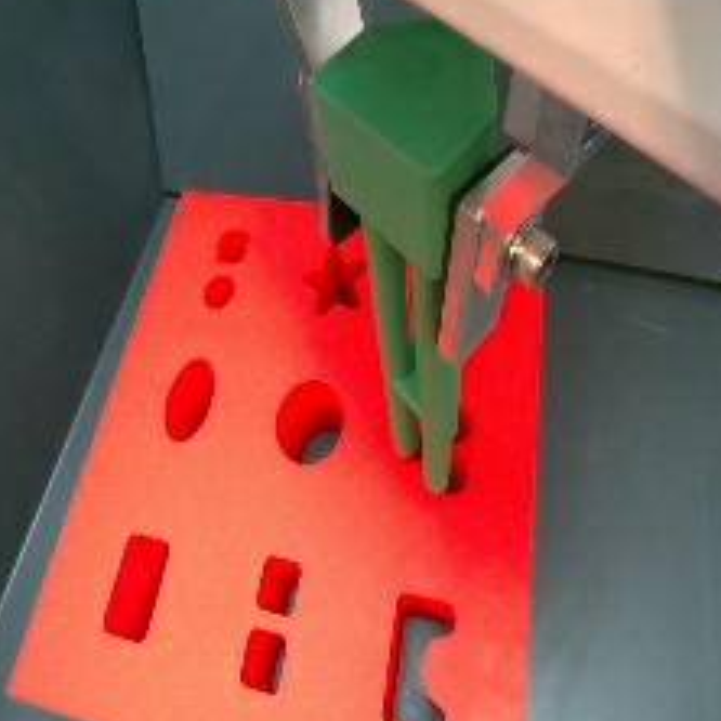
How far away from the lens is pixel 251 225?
0.317 meters

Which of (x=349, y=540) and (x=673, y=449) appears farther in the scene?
(x=673, y=449)

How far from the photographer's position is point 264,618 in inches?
9.03

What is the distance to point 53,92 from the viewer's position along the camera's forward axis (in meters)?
0.326

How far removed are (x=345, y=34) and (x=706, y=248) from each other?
0.273 metres

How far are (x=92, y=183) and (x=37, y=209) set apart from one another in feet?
0.137

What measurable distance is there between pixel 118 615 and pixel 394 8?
1.001 feet

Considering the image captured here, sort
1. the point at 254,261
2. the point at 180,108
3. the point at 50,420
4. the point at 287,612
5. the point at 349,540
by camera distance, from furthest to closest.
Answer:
1. the point at 180,108
2. the point at 50,420
3. the point at 254,261
4. the point at 287,612
5. the point at 349,540

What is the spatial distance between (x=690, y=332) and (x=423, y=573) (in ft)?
0.680

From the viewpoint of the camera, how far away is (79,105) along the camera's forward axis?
343 mm

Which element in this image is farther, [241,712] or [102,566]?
[102,566]

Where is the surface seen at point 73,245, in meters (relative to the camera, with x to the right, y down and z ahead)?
(-0.191, -0.058, 0.341)

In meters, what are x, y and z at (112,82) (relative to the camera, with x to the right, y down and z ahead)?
(-0.176, -0.147, 0.363)

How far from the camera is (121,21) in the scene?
36.7 cm

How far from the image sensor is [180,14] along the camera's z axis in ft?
1.193

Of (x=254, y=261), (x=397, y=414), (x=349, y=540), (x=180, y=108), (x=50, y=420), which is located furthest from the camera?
(x=180, y=108)

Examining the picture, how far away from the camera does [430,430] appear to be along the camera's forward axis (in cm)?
18.2

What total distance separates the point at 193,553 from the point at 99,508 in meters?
0.057

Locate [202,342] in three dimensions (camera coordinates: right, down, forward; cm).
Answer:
(-8.9, -0.7, 29.0)

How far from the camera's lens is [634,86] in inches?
2.79

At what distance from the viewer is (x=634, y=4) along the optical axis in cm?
7.0

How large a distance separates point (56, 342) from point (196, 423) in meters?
0.108

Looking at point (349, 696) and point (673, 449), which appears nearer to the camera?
point (349, 696)
